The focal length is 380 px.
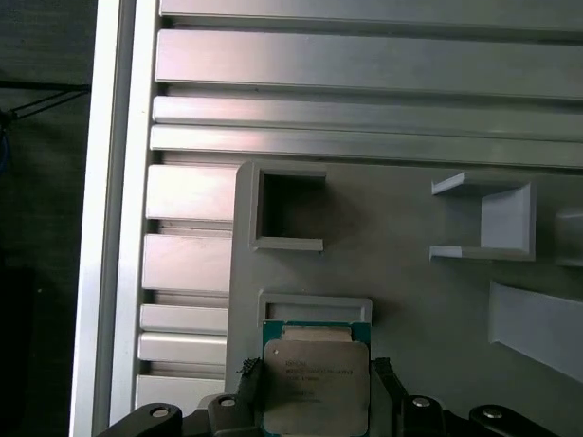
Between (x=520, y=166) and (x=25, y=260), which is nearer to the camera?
(x=520, y=166)

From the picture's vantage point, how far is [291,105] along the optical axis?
0.22 meters

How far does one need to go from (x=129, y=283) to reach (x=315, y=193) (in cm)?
11.7

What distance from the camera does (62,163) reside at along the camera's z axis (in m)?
1.08

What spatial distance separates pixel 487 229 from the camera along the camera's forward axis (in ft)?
0.65

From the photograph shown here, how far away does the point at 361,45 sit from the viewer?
21.6 cm

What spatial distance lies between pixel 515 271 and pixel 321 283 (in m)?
0.10

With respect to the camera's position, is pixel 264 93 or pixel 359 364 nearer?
pixel 359 364

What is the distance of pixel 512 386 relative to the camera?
0.20 m

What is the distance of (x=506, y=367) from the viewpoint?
19.9 centimetres

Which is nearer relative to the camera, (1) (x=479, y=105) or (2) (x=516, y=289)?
(2) (x=516, y=289)

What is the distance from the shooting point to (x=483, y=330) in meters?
0.20

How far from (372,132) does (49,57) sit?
125.3cm

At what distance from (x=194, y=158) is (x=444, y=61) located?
0.15 meters

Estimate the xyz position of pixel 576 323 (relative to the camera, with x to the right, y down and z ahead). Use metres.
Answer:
(0.109, 0.040, 0.142)

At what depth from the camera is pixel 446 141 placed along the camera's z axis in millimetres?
212

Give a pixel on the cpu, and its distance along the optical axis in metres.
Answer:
(317,388), 0.148 metres

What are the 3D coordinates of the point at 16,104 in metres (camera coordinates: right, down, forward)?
(-0.756, -0.313, 1.031)
